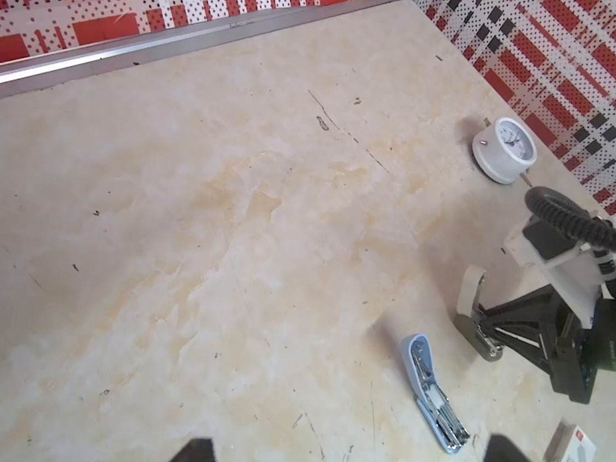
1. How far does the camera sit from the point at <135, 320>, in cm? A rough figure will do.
It's 31 centimetres away.
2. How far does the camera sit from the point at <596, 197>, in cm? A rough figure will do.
Roughly 65 centimetres from the viewpoint.
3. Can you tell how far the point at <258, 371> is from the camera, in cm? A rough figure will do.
It's 31 centimetres away.
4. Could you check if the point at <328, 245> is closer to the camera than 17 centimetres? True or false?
false
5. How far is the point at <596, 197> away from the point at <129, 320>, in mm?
789 millimetres
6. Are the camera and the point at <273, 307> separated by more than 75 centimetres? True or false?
false
